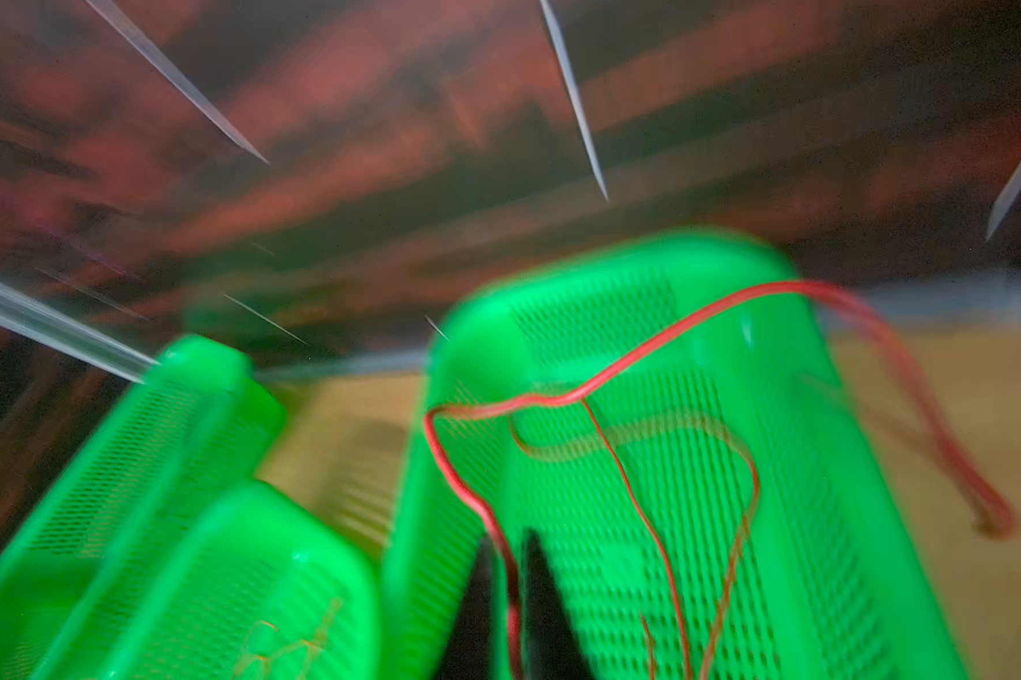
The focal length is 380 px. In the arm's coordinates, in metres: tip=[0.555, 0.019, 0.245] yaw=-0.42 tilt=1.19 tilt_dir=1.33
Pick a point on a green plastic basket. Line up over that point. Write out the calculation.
Green plastic basket: at (835, 612)
Spot straight below the gripper: (642, 621)
Offset right in the image ~ 0.097 m
Offset up in the image ~ -0.004 m
Image right, in the arm's axes = (cos(yaw), sin(yaw)) = (cos(-0.42), sin(-0.42)) = (0.913, -0.408)
Image up, in the arm's axes = (-sin(yaw), cos(yaw)) = (0.408, 0.913)
Move = offset right * image right + offset up * image up = 0.097 * (0.913, -0.408) + (-0.004) * (0.408, 0.913) = (0.087, -0.043) m
New position = tip + move = (0.555, 0.019) + (0.087, -0.043) = (0.642, -0.024) m
Length of the move = sqrt(0.087**2 + (-0.043)**2) = 0.097 m
Lined up to begin with (within 0.02 m)? 0.097 >= 0.02, so no
